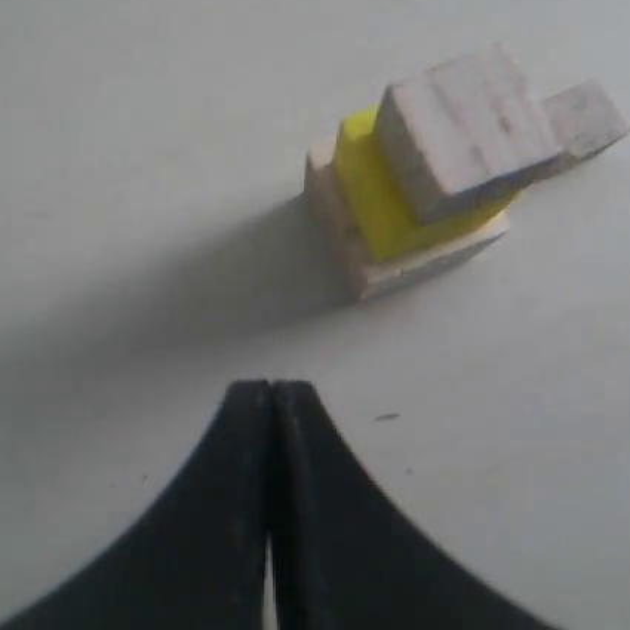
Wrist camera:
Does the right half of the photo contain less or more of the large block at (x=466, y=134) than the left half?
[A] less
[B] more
[B] more
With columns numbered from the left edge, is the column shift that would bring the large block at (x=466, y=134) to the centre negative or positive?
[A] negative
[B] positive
[A] negative
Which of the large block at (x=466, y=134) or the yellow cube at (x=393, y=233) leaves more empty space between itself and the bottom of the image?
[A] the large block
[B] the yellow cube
[A] the large block
